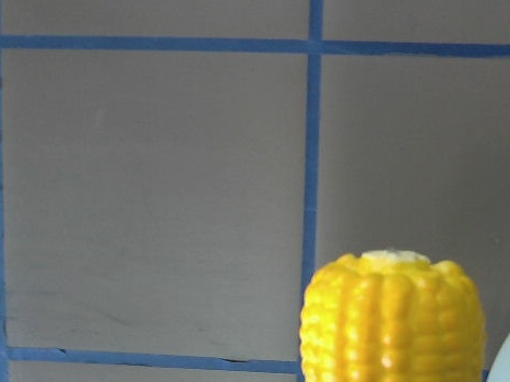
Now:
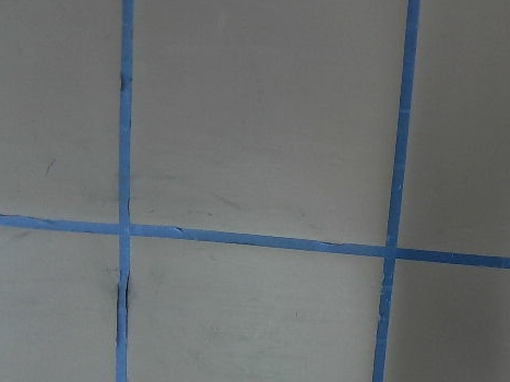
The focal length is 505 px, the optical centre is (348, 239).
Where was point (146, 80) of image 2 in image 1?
[19, 185]
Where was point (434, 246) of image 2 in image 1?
hidden
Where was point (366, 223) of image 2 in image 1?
[274, 336]
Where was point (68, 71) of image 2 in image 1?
out of view
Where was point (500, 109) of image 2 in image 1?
[417, 204]
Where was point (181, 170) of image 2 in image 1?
[62, 285]
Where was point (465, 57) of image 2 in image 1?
[373, 148]
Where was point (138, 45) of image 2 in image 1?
[7, 148]
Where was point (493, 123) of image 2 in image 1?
[409, 220]
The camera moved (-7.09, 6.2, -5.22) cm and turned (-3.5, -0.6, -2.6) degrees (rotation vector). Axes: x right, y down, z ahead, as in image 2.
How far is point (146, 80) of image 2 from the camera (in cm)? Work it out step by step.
Match in image 1: (19, 185)
Lens distortion: small
Without the rotation = (19, 185) rotated by (3.5, 0.6, 2.6) degrees = (27, 139)
Disparity in x = 27 - 146 = -119 px
Pixels from centre = 27 - 348 = -321 px
Depth = (focal length · move right - pixels from centre · move ahead) / disparity = (505 · (-7.09) - (-321) · (-5.22)) / (-119) = (-3580.45 - 1675.62) / (-119) = -5256.07 / (-119) = 44.2 cm
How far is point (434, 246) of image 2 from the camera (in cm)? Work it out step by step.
Match in image 1: hidden, so can't triangulate
Estimated depth ≈ 44.1 cm
